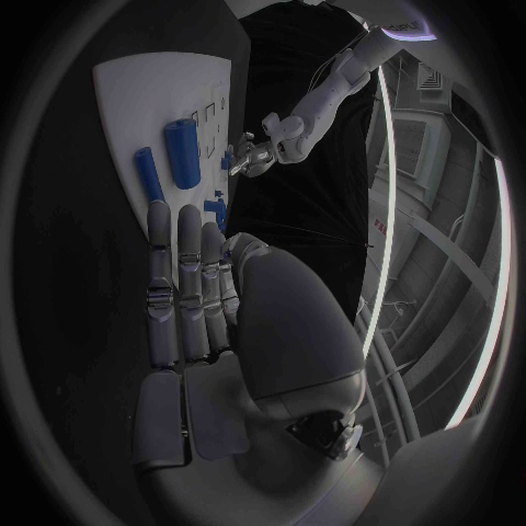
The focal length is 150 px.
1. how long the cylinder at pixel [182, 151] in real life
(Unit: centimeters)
6.2 cm
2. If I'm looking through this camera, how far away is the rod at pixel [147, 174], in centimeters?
8.6 cm
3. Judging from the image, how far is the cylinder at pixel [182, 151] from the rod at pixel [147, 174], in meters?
0.054 m
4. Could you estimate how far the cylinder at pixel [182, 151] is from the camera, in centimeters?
12.4 cm
